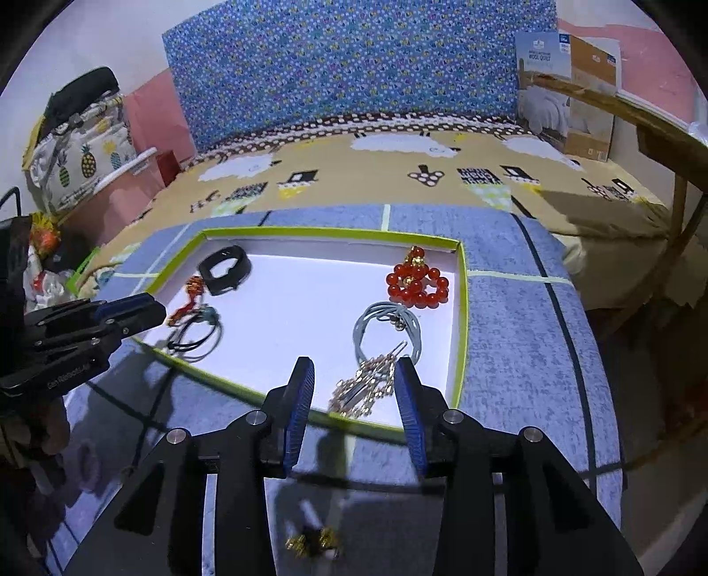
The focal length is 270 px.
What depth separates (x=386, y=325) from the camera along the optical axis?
0.19 m

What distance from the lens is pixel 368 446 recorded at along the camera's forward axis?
13.7cm

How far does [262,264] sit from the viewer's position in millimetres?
264

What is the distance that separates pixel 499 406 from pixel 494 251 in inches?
6.07

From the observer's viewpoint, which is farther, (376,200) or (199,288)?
(376,200)

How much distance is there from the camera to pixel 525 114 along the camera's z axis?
843 millimetres

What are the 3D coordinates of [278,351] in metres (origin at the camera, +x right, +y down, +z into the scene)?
(-0.054, 0.039, 0.191)

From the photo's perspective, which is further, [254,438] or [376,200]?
[376,200]

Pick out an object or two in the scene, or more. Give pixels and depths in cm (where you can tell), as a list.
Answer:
- black watch band (225, 270)
- blue patterned headboard (354, 65): 87.8 cm
- blue checked mat (521, 318): 17.9 cm
- red bead bracelet (417, 282)
- beaded hair clip (365, 389): 16.0 cm

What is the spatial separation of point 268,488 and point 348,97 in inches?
52.82

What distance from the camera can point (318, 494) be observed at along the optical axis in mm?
119

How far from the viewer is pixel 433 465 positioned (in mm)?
63

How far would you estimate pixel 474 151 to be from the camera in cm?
66.5

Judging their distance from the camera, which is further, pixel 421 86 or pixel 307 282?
pixel 421 86

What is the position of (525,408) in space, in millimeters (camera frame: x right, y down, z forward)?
(108, 69, 134)

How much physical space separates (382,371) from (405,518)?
90 mm

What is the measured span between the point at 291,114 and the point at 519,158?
1.01m

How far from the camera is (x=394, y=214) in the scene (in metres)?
0.29
